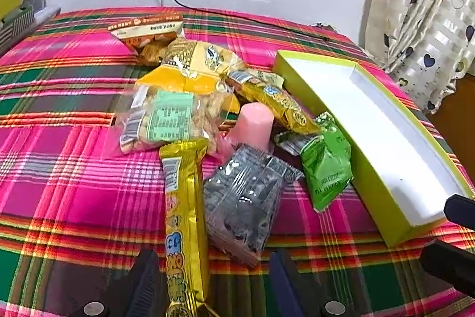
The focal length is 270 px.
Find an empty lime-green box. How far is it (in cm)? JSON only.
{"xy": [387, 150], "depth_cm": 27.1}
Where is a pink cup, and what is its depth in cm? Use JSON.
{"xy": [254, 127], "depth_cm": 21.1}
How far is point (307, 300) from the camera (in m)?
0.081
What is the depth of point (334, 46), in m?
0.509
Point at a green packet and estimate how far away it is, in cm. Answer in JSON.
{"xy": [328, 166], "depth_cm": 20.3}
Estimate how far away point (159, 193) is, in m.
0.203
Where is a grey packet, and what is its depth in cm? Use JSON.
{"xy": [244, 203], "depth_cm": 18.7}
